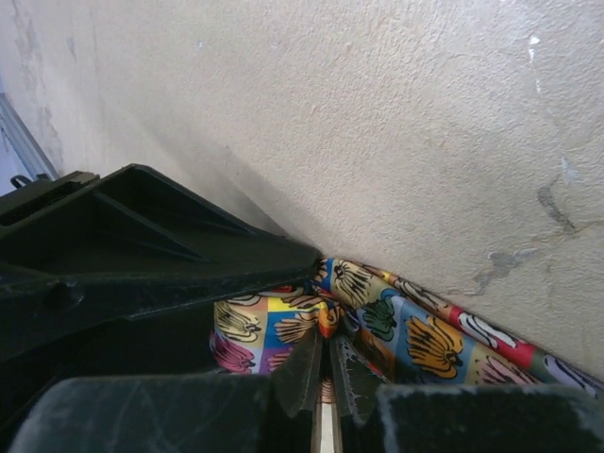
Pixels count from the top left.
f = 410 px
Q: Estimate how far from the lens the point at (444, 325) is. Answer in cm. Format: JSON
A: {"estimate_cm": 11.1}
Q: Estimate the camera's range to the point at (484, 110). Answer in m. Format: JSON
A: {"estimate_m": 0.092}
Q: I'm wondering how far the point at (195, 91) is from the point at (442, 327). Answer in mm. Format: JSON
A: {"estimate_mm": 149}
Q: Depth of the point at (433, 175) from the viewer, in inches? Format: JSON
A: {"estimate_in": 4.2}
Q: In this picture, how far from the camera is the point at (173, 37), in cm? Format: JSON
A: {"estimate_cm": 19.4}
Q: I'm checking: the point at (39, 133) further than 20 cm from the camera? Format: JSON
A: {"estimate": true}
